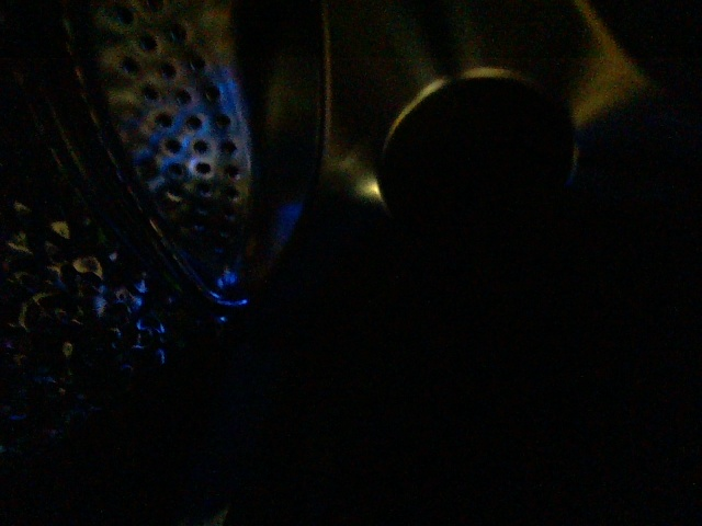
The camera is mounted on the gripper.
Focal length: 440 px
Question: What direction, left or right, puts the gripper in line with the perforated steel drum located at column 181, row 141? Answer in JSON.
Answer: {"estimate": "left"}

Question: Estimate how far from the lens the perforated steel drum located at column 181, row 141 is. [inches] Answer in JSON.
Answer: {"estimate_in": 10.9}

